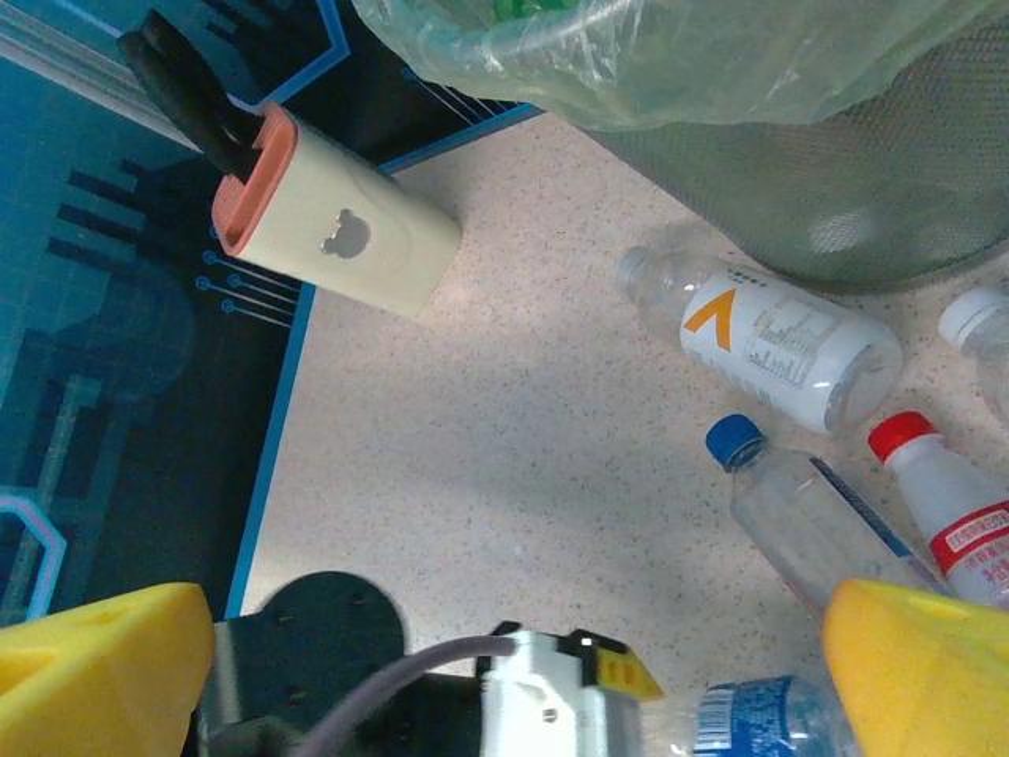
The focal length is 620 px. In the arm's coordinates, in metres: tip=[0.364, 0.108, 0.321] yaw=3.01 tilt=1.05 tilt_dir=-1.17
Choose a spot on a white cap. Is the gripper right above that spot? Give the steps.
White cap: at (971, 308)
Spot straight below the gripper: (929, 624)
Error right in the image ≈ 0.058 m
Error up in the image ≈ 0.144 m
Image right, in the arm's axes = (cos(yaw), sin(yaw)) = (cos(3.01), sin(3.01)) = (-0.991, 0.131)
Image up, in the arm's axes = (-sin(yaw), cos(yaw)) = (-0.131, -0.991)
Move = error right * image right + error up * image up = 0.058 * (-0.991, 0.131) + 0.144 * (-0.131, -0.991) = (-0.076, -0.135) m
Goal = tip + move = (0.364, 0.108) + (-0.076, -0.135) = (0.288, -0.027) m
Length of the move = sqrt((-0.076)^2 + (-0.135)^2) = 0.155 m
Lined up (within 0.02 m)? 0.155 >= 0.02, so no
